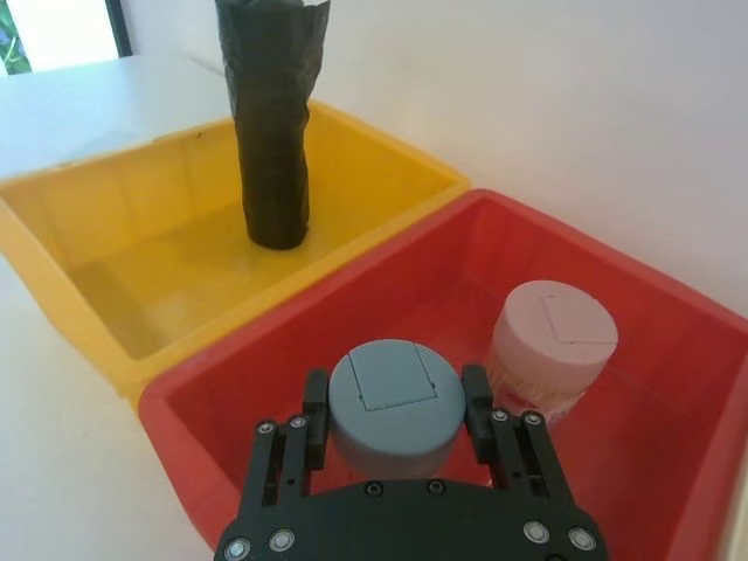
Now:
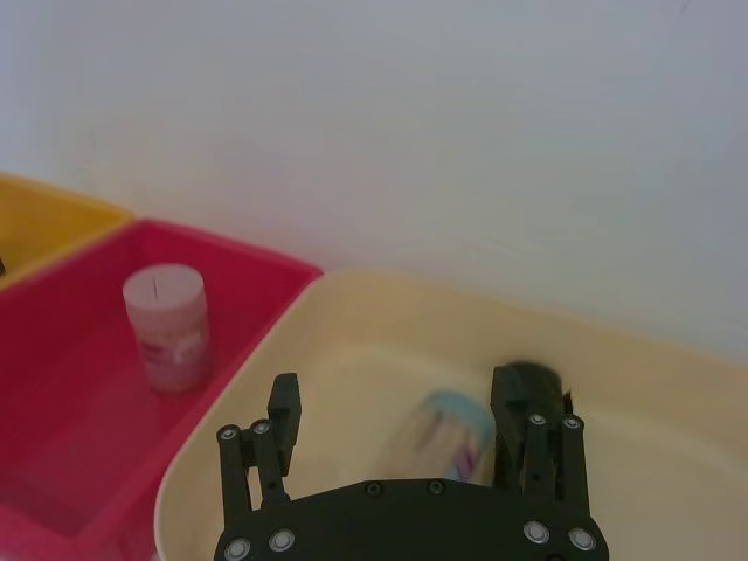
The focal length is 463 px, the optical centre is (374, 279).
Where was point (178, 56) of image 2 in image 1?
out of view
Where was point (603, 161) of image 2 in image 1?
out of view
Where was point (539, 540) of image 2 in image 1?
on the gripper
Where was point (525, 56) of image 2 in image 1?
out of view
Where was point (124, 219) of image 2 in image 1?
[460, 185]
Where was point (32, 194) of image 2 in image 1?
[348, 133]
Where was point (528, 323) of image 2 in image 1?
out of view
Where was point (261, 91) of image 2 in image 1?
[721, 28]
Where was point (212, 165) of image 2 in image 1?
[573, 128]
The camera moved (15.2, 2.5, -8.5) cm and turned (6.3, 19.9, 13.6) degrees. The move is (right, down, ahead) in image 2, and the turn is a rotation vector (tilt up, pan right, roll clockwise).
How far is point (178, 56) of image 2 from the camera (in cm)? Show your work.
In image 1: out of view, so can't triangulate
Depth by eye ≈ 39.5 cm
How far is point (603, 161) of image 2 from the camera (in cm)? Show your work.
In image 1: out of view, so can't triangulate
Depth by eye ≈ 33.5 cm
